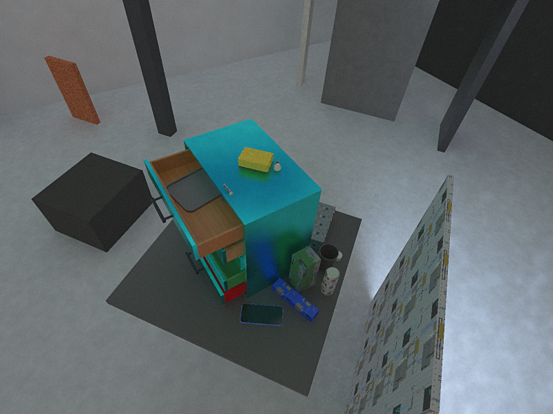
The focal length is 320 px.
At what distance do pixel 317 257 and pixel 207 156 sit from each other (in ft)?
1.723

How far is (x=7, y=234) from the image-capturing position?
7.504ft

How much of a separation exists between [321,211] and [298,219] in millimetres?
445

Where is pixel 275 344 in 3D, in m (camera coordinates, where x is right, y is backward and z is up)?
(-0.004, -1.145, -0.487)

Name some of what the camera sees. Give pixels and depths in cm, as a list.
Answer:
- cup (328, 254): 134.4 cm
- box (295, 299): 122.1 cm
- can (330, 281): 119.3 cm

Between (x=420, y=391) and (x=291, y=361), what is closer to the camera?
(x=420, y=391)

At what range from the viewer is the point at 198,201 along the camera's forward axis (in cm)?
107.3

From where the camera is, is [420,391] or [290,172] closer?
[420,391]

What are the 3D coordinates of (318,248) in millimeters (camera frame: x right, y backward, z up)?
(182, -1414, -179)

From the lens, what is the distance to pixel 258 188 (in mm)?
1013

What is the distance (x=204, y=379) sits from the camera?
1737mm

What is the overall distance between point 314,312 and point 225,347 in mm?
340

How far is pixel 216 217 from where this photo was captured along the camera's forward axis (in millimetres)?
1038

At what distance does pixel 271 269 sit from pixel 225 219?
29.3 cm

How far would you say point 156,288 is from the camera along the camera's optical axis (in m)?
1.263

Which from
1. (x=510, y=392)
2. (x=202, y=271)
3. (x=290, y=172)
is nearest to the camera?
(x=290, y=172)

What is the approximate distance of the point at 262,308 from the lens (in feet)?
4.013

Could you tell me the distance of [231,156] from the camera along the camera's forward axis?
1104 millimetres
